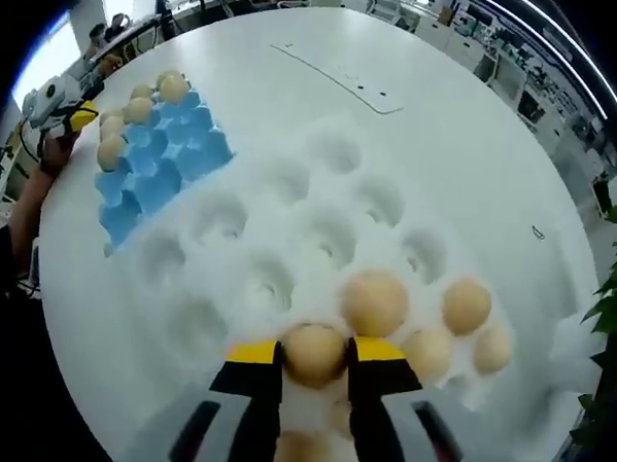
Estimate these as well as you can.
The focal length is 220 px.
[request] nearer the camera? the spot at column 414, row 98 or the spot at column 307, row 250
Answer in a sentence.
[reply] Looking at the spot at column 414, row 98 and the spot at column 307, row 250, the camera sits closer to the spot at column 307, row 250.
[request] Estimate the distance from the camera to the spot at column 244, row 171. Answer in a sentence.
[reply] In camera coordinates, the spot at column 244, row 171 has a depth of 15.0 cm.
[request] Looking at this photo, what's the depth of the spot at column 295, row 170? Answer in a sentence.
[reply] Along the camera's viewing axis, the spot at column 295, row 170 is 15.4 cm out.
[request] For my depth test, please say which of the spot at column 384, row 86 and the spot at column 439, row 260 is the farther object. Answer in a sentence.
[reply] Of the pair the spot at column 384, row 86 and the spot at column 439, row 260, the one farther out is the spot at column 384, row 86.
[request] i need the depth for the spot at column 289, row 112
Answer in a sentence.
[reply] The spot at column 289, row 112 is at a depth of 22.2 cm.
